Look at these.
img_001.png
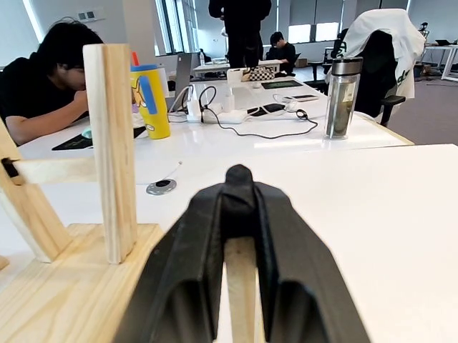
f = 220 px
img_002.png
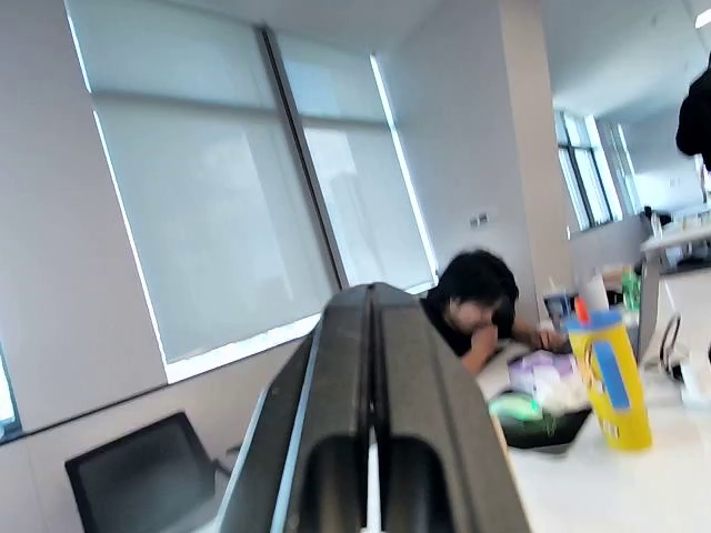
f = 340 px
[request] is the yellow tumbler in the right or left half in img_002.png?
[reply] Right.
